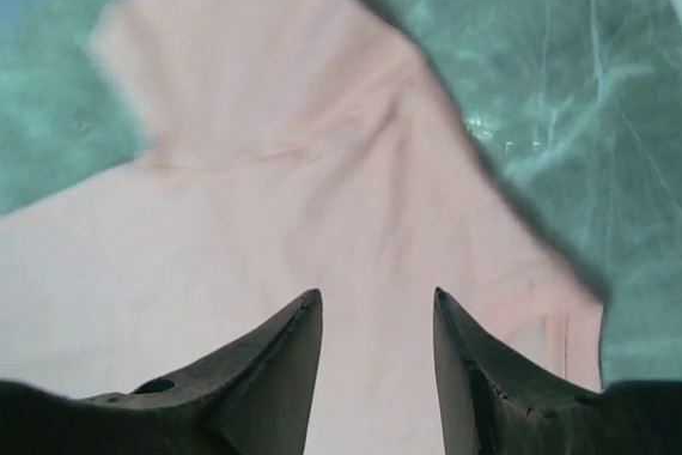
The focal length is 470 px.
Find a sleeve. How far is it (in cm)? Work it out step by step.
Location: (517, 286)
Endpoints: (440, 278), (520, 219)
Apparent size = √((520 − 440)² + (278 − 219)²) = 99 px
True size ≈ 5.7 cm
Distance = focal length × true size / apparent size = 470 × 5.7 / 99 = 27.1 cm
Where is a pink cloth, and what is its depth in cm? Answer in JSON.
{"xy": [306, 162], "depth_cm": 28.5}
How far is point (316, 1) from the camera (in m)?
0.252
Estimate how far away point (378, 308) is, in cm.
29.6
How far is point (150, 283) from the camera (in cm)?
38.1
